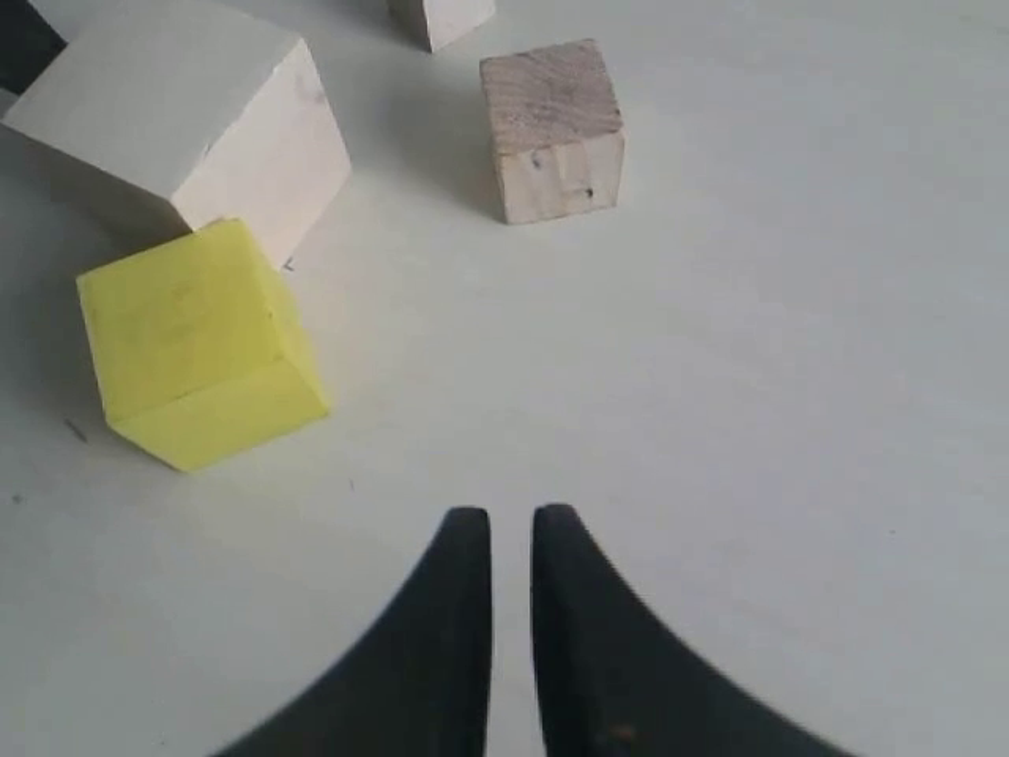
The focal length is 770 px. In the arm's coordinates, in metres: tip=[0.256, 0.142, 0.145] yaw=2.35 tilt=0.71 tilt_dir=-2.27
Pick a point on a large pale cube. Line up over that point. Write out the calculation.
Large pale cube: at (189, 119)
Spot straight below the gripper: (532, 607)
Gap right in the picture ≈ -0.116 m
Gap up in the picture ≈ 0.157 m
Picture right, in the arm's axes = (cos(yaw), sin(yaw)) = (cos(2.35), sin(2.35)) = (-0.703, 0.711)
Picture up, in the arm's axes = (-sin(yaw), cos(yaw)) = (-0.711, -0.703)
Move = gap right × picture right + gap up × picture up = -0.116 × (-0.703, 0.711) + 0.157 × (-0.711, -0.703) = (-0.030, -0.193) m
Goal = tip + move = (0.256, 0.142) + (-0.030, -0.193) = (0.226, -0.051) m
Length of the move = √((-0.030)² + (-0.193)²) = 0.195 m
Lined up before the move (within 0.02 m)? 0.195 ≥ 0.02, so no
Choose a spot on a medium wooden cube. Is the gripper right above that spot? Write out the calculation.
Medium wooden cube: at (552, 126)
Spot straight below the gripper: (532, 607)
Gap right in the picture ≈ 0.009 m
Gap up in the picture ≈ 0.174 m
Picture right, in the arm's axes = (cos(yaw), sin(yaw)) = (cos(2.35), sin(2.35)) = (-0.703, 0.711)
Picture up, in the arm's axes = (-sin(yaw), cos(yaw)) = (-0.711, -0.703)
Move = gap right × picture right + gap up × picture up = 0.009 × (-0.703, 0.711) + 0.174 × (-0.711, -0.703) = (-0.130, -0.116) m
Goal = tip + move = (0.256, 0.142) + (-0.130, -0.116) = (0.126, 0.026) m
Length of the move = √((-0.130)² + (-0.116)²) = 0.174 m
Lined up (within 0.02 m)? 0.174 ≥ 0.02, so no
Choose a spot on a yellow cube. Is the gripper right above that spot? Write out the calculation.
Yellow cube: at (197, 339)
Spot straight below the gripper: (532, 607)
Gap right in the picture ≈ -0.109 m
Gap up in the picture ≈ 0.081 m
Picture right, in the arm's axes = (cos(yaw), sin(yaw)) = (cos(2.35), sin(2.35)) = (-0.703, 0.711)
Picture up, in the arm's axes = (-sin(yaw), cos(yaw)) = (-0.711, -0.703)
Move = gap right × picture right + gap up × picture up = -0.109 × (-0.703, 0.711) + 0.081 × (-0.711, -0.703) = (0.019, -0.134) m
Goal = tip + move = (0.256, 0.142) + (0.019, -0.134) = (0.275, 0.008) m
Length of the move = √(0.019² + (-0.134)²) = 0.135 m
Lined up (within 0.02 m)? 0.135 ≥ 0.02, so no
